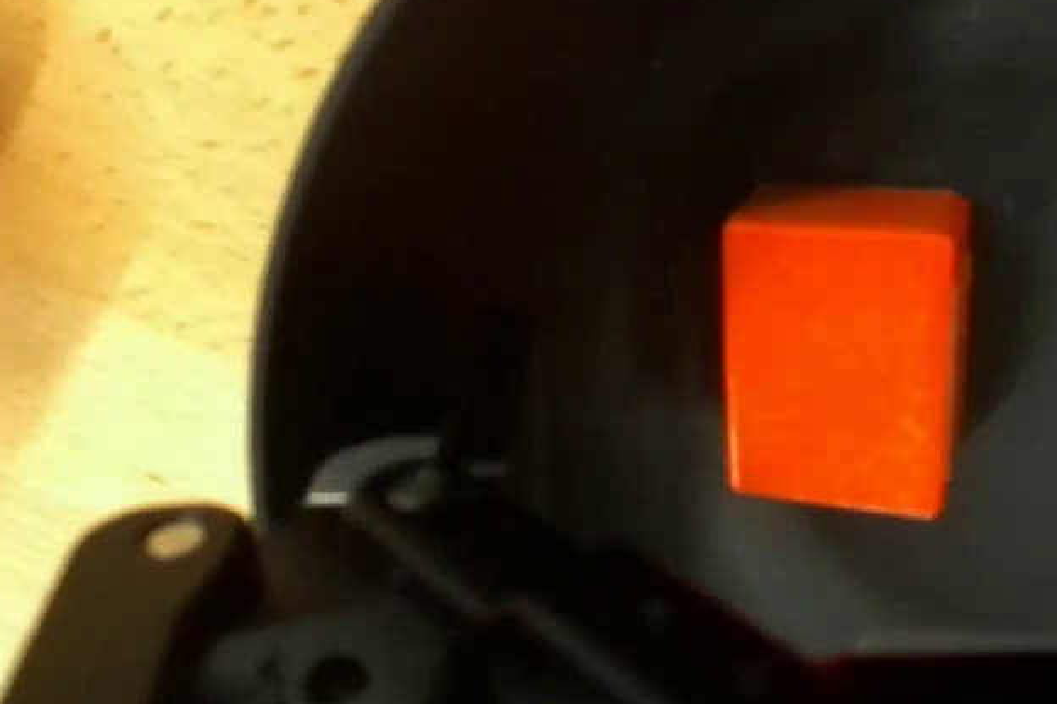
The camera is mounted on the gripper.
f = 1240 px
The real width of the red-orange block at <841, 352> is roughly 3.1 cm.
